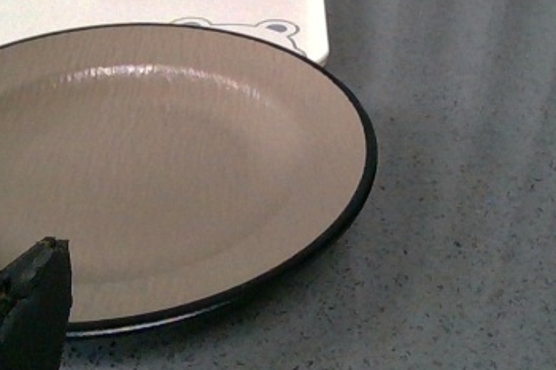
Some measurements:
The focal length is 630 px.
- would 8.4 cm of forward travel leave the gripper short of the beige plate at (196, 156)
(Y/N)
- Y.
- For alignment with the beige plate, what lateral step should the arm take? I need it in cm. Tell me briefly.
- Just about 4.1 cm to the left.
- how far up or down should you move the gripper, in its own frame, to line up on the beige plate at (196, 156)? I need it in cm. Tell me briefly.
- Move the gripper 10.3 cm down.
